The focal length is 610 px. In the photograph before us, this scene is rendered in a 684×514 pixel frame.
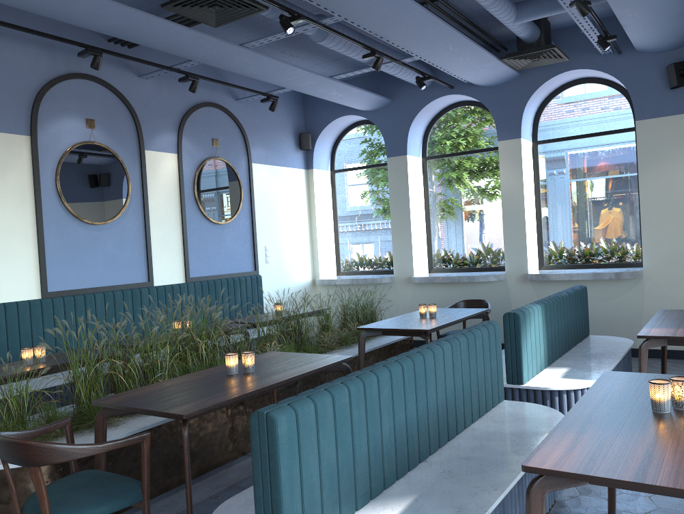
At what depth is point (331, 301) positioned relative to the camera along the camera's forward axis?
9.22 metres

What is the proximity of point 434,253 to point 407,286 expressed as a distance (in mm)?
686

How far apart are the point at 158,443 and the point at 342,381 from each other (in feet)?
6.26

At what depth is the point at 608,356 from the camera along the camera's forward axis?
4.91 meters

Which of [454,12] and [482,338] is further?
[454,12]

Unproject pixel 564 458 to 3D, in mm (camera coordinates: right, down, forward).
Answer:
(711, 643, 1936)

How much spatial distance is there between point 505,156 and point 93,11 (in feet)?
16.4

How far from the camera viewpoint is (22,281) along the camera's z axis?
558 centimetres

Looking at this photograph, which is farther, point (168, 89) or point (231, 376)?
point (168, 89)

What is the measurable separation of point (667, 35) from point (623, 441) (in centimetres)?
541

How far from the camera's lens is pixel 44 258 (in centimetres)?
574

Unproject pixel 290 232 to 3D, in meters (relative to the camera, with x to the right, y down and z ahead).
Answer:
(-0.76, -0.36, 8.94)

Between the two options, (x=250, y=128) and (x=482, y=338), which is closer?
(x=482, y=338)

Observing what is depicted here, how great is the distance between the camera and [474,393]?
3.37m

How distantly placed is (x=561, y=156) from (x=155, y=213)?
5.07 m

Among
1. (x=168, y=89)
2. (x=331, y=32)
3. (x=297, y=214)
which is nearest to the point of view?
(x=331, y=32)

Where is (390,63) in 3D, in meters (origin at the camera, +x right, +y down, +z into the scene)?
(0.55, -2.17, 6.81)

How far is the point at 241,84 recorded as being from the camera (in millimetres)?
8185

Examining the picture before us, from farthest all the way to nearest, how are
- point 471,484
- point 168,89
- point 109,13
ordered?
point 168,89 > point 109,13 > point 471,484

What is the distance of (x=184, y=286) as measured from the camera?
7.10m

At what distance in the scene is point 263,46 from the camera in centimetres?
720

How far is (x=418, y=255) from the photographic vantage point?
338 inches

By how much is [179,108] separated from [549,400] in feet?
17.6
